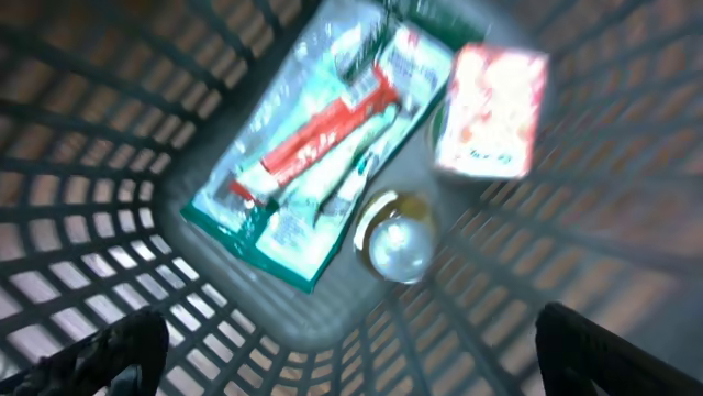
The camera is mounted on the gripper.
Please report the distance between the lens and the pink box at (x=491, y=110).
A: 21.7 cm B: 2.1 cm C: 10.0 cm D: 4.6 cm
Answer:
A
Please report the distance between the lens and the toothpaste pack at (x=313, y=165).
A: 7.2 cm B: 30.8 cm C: 14.9 cm D: 63.9 cm
Answer:
B
Please report the distance between the lens and the surface at (x=108, y=361).
A: 51.1 cm B: 7.1 cm C: 13.7 cm D: 26.5 cm
Answer:
B
Please report the distance between the lens and the surface at (x=321, y=283).
A: 33.5 cm B: 3.6 cm C: 7.6 cm D: 15.9 cm
Answer:
A
Please report the distance between the lens and the surface at (x=108, y=89).
A: 29.8 cm B: 19.5 cm C: 12.8 cm D: 8.4 cm
Answer:
B
